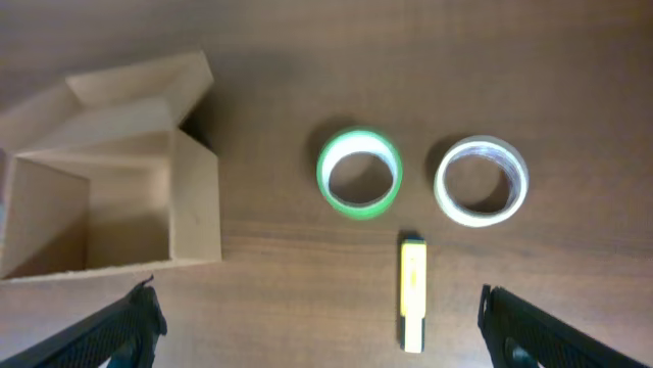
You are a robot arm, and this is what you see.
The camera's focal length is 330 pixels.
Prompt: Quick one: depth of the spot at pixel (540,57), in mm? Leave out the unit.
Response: 388

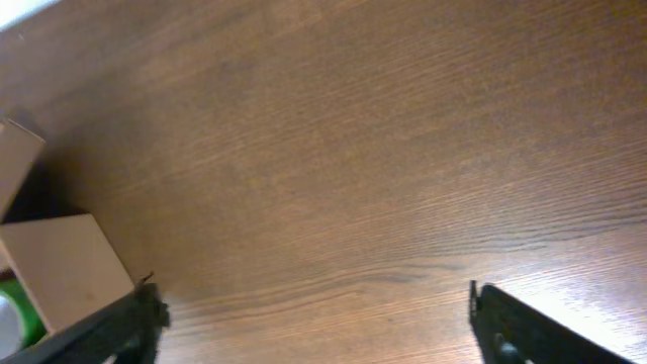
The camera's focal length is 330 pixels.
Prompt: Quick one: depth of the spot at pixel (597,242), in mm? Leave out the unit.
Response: 290

